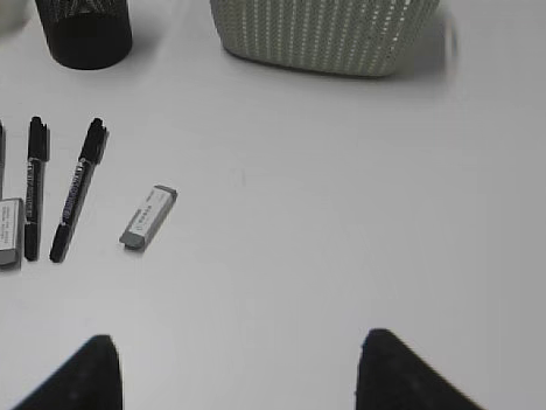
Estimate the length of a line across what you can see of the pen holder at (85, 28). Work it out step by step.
Actual size ≈ 7.3 cm
Edges: (44, 35), (131, 35)
Size in pixels = 131 - 44 = 87 px
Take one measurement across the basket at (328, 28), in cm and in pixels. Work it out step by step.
Actual size ≈ 17.1 cm
Edges: (219, 39), (418, 39)
Size in pixels = 418 - 219 = 199 px
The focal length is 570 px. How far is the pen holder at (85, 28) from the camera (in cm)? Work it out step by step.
Depth = focal length · actual size / size in pixels = 570 · 7.3 / 87 = 47.8 cm
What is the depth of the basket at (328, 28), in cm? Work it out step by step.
Depth = focal length · actual size / size in pixels = 570 · 17.1 / 199 = 49.0 cm
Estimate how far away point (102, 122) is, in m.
0.464
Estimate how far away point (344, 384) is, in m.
0.347
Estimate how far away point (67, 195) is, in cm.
42.9
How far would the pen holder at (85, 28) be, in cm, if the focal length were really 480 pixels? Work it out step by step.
Depth = focal length · actual size / size in pixels = 480 · 7.3 / 87 = 40.3 cm
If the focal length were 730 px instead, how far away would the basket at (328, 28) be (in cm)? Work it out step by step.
Depth = focal length · actual size / size in pixels = 730 · 17.1 / 199 = 62.7 cm
